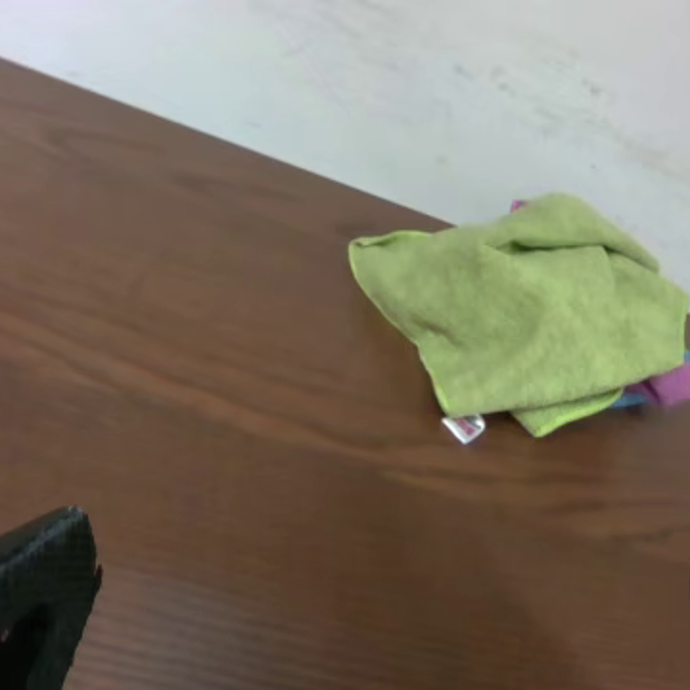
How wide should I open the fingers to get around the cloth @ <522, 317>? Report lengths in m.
0.198 m
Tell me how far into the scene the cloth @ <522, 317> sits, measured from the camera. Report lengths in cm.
38.7 cm
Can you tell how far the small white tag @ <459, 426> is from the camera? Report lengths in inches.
15.4 in
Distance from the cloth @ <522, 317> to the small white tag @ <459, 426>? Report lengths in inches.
3.1 in
